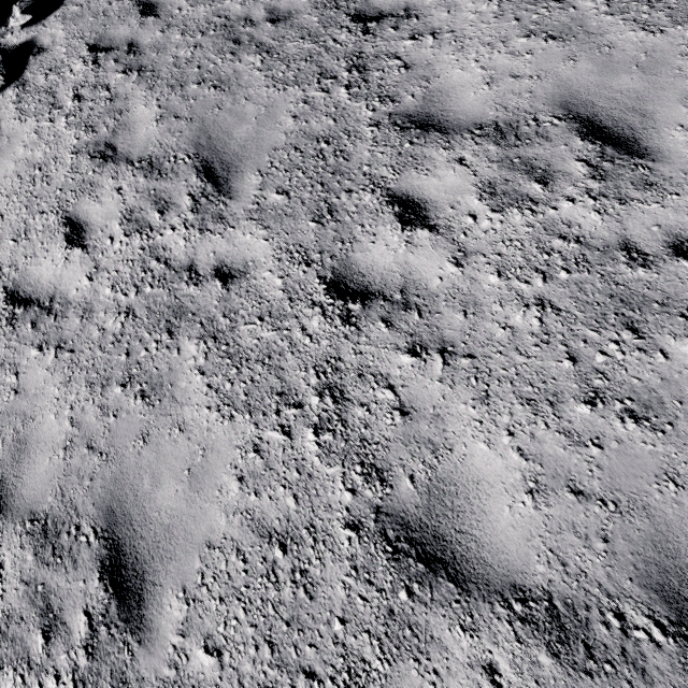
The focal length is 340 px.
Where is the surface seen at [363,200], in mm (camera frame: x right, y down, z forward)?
(212, -1527, 3660)

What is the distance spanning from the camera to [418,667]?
222 cm

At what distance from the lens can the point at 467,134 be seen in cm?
363

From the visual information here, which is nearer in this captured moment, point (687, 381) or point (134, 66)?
point (687, 381)

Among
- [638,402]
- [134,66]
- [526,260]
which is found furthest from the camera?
[134,66]

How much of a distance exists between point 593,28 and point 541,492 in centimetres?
488

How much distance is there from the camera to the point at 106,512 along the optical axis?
10.0ft

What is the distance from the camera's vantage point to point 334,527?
2635mm

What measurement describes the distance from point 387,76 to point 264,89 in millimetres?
1594

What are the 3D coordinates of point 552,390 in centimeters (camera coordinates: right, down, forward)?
(157, 35, 260)

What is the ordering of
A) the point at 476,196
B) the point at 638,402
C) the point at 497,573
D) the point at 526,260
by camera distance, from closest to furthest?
the point at 497,573 < the point at 638,402 < the point at 526,260 < the point at 476,196

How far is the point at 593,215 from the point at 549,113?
4.26 feet

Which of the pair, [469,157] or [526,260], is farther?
[469,157]

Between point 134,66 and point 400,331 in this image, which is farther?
point 134,66

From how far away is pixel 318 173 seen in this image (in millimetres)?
3891

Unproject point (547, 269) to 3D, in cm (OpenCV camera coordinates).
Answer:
(175, -64, 295)

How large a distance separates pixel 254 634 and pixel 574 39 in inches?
253

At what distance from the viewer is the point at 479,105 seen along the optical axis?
3.72 m

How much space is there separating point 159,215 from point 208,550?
12.0ft

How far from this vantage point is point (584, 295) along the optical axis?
2.80 meters

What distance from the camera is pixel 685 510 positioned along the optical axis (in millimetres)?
2164

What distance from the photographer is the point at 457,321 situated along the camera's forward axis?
297 centimetres

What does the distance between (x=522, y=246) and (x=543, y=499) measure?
2072 millimetres
